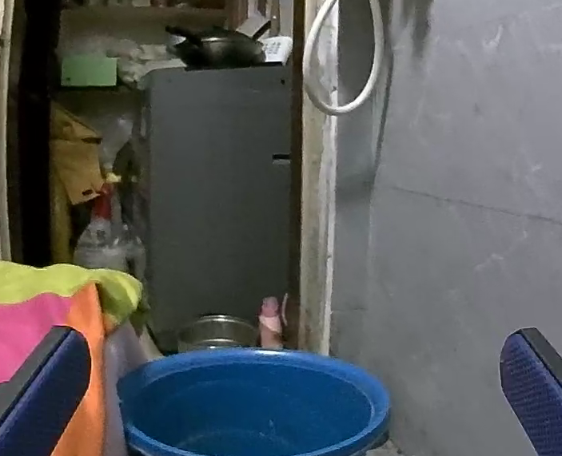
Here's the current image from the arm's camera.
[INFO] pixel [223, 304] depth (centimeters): 144.0
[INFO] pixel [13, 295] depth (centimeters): 43.1
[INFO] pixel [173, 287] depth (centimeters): 138.5
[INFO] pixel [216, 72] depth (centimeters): 132.3
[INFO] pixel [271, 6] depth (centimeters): 191.2
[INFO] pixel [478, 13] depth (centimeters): 69.0
